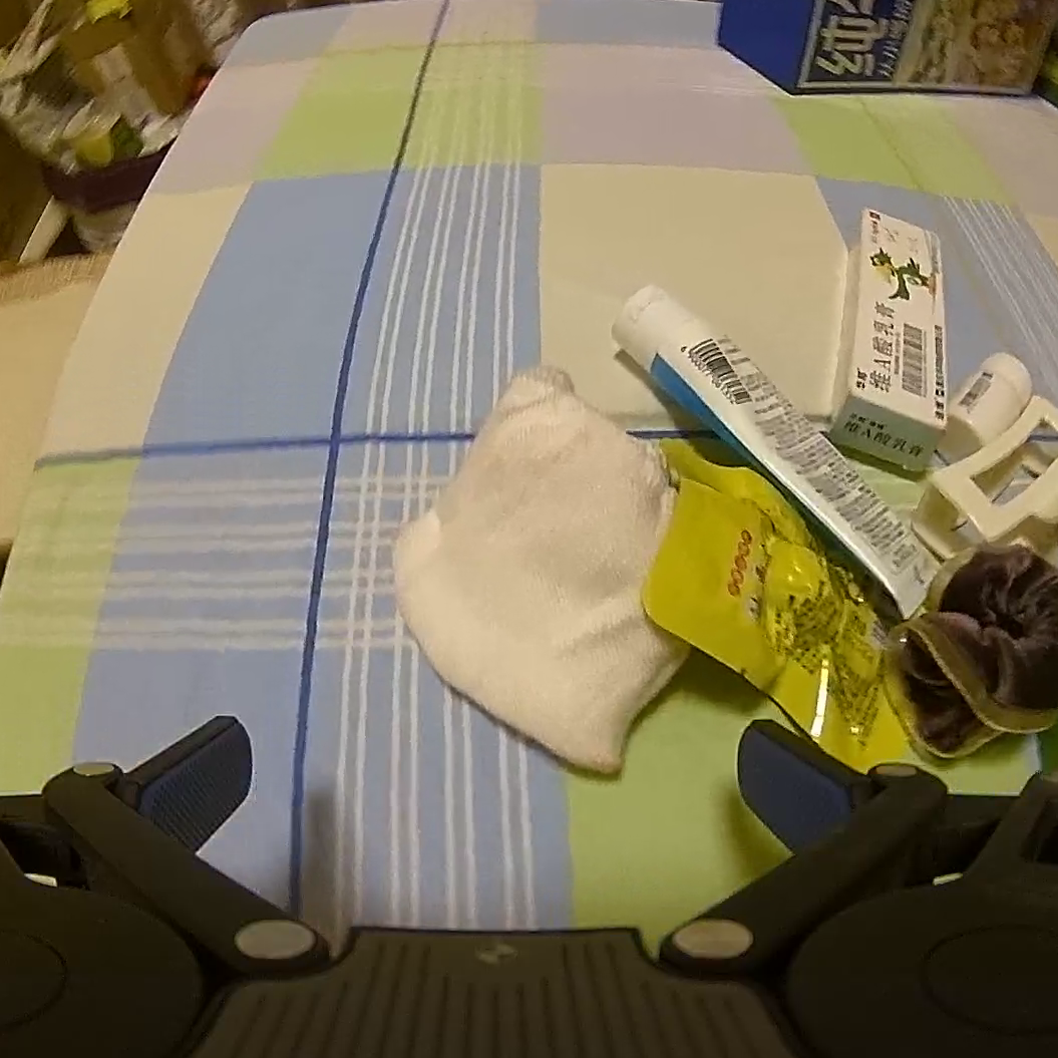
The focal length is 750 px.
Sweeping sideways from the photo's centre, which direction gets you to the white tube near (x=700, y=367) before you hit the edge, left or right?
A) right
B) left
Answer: A) right
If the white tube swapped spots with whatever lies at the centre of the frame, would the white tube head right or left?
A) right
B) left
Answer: B) left
